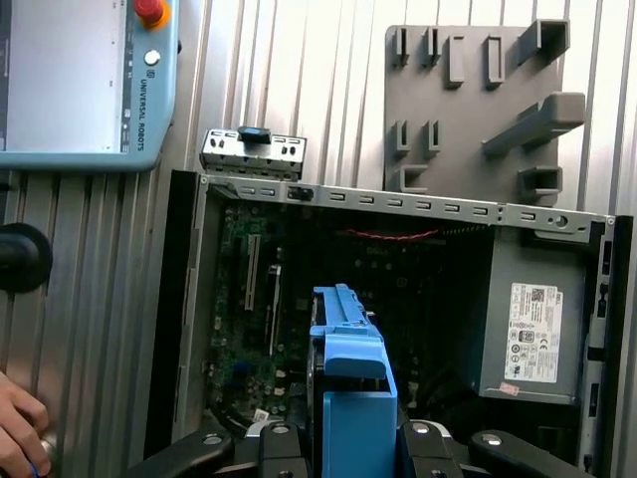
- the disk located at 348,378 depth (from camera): 11 cm
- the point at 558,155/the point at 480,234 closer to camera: the point at 480,234
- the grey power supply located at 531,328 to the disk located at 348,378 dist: 26 cm
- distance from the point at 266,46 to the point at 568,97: 33 cm
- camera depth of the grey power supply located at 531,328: 31 cm
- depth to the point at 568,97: 33 cm
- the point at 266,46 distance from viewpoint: 48 cm
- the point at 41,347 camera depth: 47 cm
